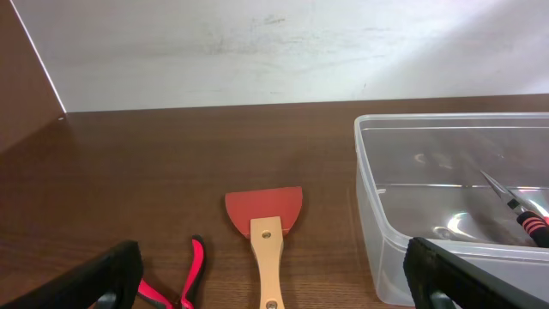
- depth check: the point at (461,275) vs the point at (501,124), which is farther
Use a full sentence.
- Of the point at (461,275) and the point at (501,124), the camera is farther from the point at (501,124).
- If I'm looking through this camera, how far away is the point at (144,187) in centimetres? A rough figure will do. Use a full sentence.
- From where the picture was taken, the point at (144,187) is about 41 cm away.
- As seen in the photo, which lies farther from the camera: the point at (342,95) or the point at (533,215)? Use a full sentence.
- Of the pair the point at (342,95) and the point at (533,215), the one farther out is the point at (342,95).
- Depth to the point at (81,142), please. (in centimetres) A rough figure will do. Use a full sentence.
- From where the picture was taken, the point at (81,142) is about 54 cm away.
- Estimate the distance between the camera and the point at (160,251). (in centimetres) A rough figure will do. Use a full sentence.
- The point at (160,251) appears at a camera distance of 31 cm.
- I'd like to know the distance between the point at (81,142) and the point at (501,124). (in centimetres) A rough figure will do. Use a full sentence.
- Going straight from the point at (81,142) to the point at (501,124) covers 68 cm.
